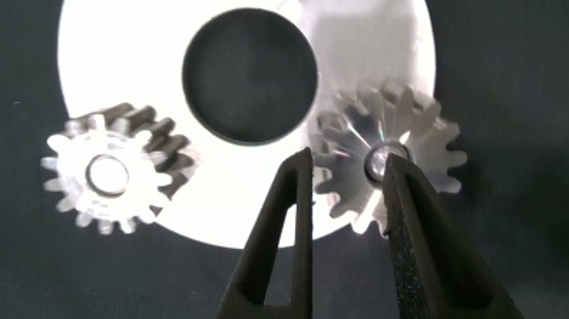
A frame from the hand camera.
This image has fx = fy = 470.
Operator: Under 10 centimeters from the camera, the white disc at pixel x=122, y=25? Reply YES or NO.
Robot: NO
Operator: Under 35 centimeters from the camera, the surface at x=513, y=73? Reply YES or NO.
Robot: YES
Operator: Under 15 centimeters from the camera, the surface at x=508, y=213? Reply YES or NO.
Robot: NO
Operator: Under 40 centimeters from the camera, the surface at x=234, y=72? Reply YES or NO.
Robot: YES
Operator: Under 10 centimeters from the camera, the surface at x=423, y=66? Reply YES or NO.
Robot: NO
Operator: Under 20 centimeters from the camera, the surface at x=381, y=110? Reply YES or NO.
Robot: YES
